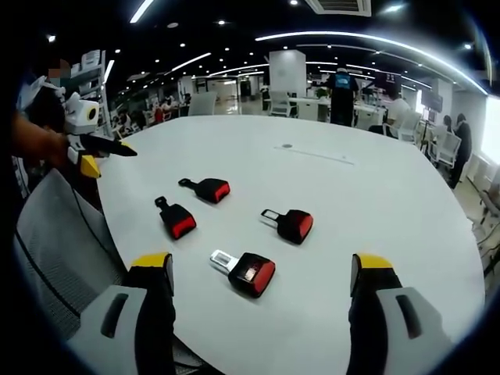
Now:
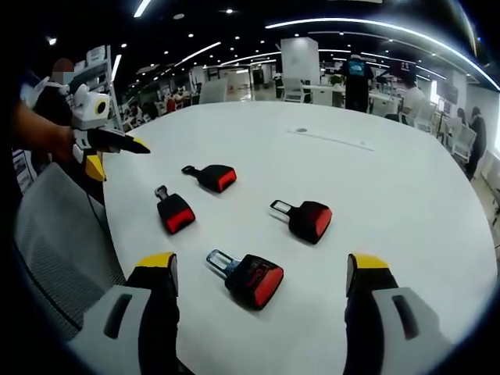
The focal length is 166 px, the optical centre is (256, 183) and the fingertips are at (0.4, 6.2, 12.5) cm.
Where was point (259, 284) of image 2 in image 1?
[257, 276]
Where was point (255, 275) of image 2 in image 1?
[253, 268]
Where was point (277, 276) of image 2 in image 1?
[270, 269]
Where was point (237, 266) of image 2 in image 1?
[237, 263]
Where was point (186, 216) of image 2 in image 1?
[188, 223]
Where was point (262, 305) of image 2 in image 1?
[260, 294]
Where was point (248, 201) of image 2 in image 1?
[241, 210]
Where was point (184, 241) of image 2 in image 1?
[187, 244]
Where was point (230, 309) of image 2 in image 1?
[232, 299]
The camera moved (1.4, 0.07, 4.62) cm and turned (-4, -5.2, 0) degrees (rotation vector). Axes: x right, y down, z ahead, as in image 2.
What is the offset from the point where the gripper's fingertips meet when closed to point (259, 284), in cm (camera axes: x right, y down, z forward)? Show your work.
Match in image 1: (257, 276)
Lens distortion: too large to triangulate
Estimated depth ≈ 13.7 cm
Right of the camera ≈ 0.4 cm
Down from the camera ≈ 9.7 cm
Offset = (right, down, depth) − fingertips = (0.4, 9.7, 13.7) − (0.4, 6.2, 12.5) = (0.0, 3.5, 1.2) cm
Between the fingers? no
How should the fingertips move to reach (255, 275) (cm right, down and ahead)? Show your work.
Match in image 1: (253, 268)
Lens distortion: noticeable, but triangulation still works here
Without the rotation = (253, 268) rotated by (4, 5.2, 0) degrees = (268, 254)
Parallax in y = 254 − 275 = -21 px
Pixels from centre = 254 − 183 = 71 px
Depth = (focal length × move down − pixels from centre × move ahead) / parallax = (166 × 0.07 − 71 × 4.62) / (-21) = (11.62 − 328.02) / (-21) = -316.4 / (-21) = 15.1 cm
Right of the camera ≈ 0.0 cm
Down from the camera ≈ 9.4 cm
Offset = (right, down, depth) − fingertips = (0.0, 9.4, 15.1) − (0.4, 6.2, 12.5) = (-0.4, 3.2, 2.6) cm
Between the fingers? no
